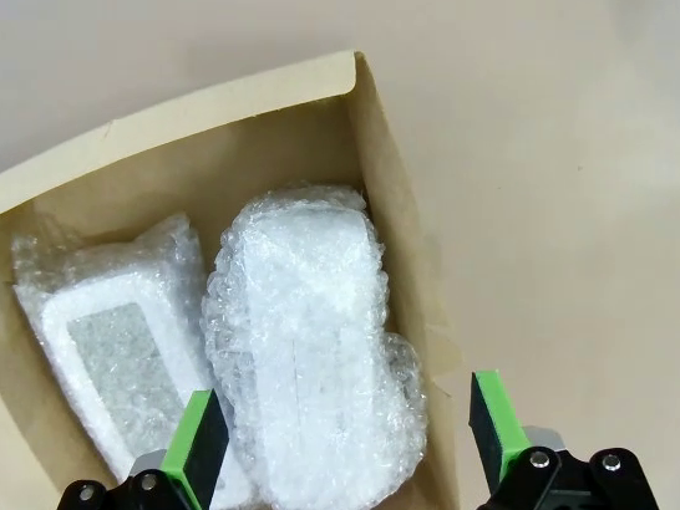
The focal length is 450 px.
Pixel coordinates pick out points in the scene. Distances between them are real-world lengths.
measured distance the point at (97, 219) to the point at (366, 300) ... 6.0 inches
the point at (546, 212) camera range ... 9.6 inches
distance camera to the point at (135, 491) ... 3.5 inches
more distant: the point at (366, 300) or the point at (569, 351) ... the point at (569, 351)
